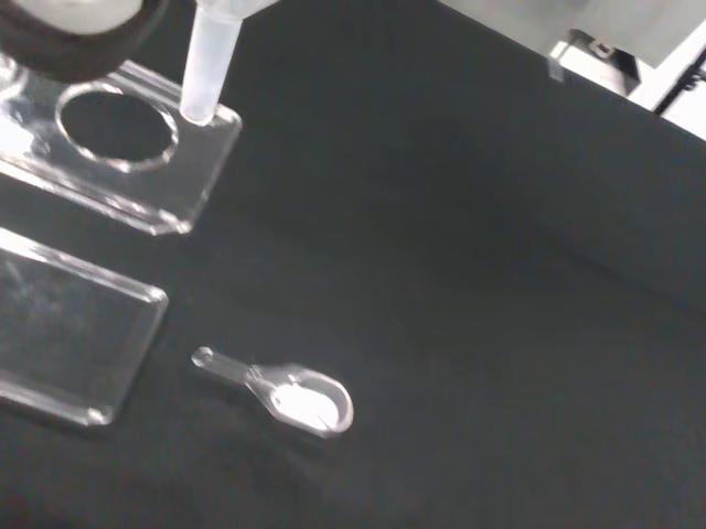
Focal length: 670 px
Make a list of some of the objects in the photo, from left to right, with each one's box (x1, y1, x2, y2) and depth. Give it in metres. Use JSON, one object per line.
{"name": "clear plastic tray", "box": [0, 229, 168, 427], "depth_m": 0.404}
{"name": "clear acrylic stand", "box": [0, 55, 242, 235], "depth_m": 0.493}
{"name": "clear plastic scoop", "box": [192, 347, 354, 438], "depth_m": 0.434}

